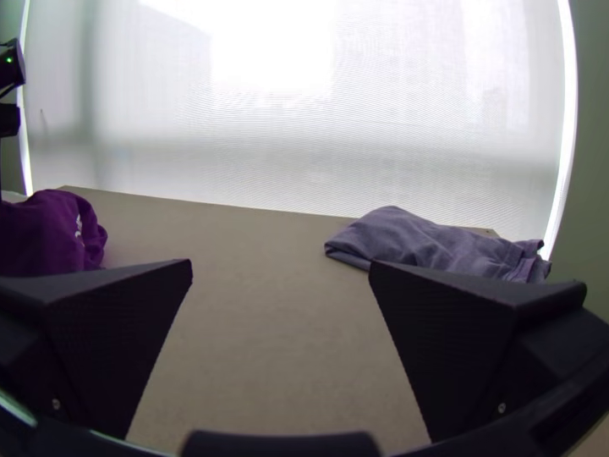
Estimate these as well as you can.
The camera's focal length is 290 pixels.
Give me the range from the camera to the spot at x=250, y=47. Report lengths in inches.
20.7 inches
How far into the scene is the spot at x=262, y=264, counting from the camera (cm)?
39.6 centimeters
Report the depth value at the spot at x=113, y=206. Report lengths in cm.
57.2 centimeters
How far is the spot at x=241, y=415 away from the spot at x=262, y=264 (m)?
0.232 meters
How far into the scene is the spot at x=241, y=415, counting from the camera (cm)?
18.4 centimeters
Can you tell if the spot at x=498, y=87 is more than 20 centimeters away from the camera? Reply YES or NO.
YES
